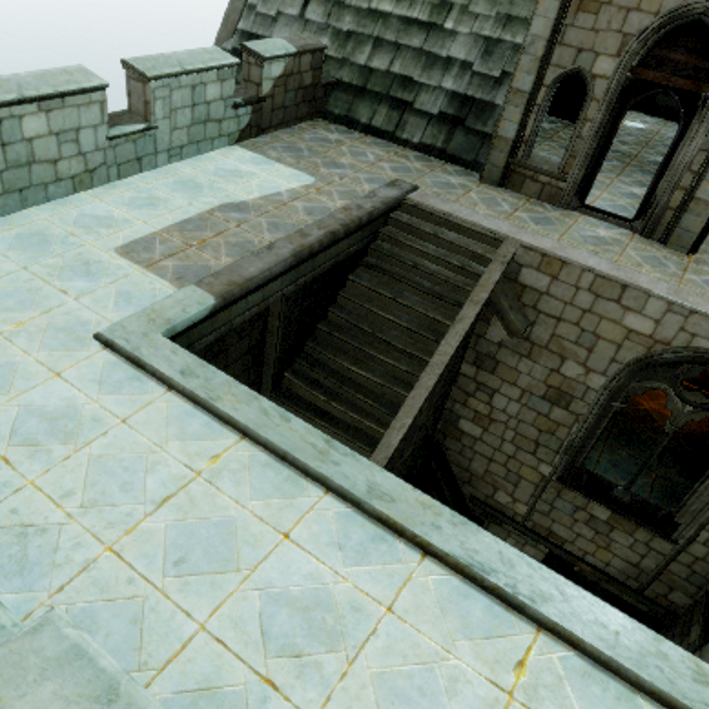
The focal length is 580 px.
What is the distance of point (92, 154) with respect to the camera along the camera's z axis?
9.51 metres

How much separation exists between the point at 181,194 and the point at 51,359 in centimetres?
486

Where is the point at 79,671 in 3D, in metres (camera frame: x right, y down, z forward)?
(-1.22, 1.40, 2.44)

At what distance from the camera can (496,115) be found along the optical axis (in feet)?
44.1

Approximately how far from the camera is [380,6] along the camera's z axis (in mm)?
14474

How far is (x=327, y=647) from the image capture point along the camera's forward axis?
4430 mm

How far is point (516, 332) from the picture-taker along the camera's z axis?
11109mm

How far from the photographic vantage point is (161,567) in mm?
4660

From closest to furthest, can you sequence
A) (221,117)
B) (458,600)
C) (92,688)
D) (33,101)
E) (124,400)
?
(92,688), (458,600), (124,400), (33,101), (221,117)

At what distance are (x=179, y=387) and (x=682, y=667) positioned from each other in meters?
5.20

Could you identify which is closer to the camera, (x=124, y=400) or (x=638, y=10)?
(x=124, y=400)

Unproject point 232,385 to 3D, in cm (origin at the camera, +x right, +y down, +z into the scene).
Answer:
(-139, 35, 642)

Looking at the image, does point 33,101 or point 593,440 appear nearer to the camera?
point 33,101

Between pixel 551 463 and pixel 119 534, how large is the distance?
10.1 meters

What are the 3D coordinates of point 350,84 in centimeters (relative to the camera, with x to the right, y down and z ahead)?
(-16, -667, 1468)

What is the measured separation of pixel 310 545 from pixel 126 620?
1624 mm

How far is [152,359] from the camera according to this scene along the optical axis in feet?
21.4

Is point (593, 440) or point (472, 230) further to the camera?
point (593, 440)

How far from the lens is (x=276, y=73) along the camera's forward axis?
12.7 meters

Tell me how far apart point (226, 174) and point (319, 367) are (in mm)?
4178

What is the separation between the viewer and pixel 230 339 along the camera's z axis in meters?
9.14

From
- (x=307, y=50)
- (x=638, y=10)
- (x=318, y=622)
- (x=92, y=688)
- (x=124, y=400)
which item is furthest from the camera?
(x=307, y=50)

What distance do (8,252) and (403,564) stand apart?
6.81 meters
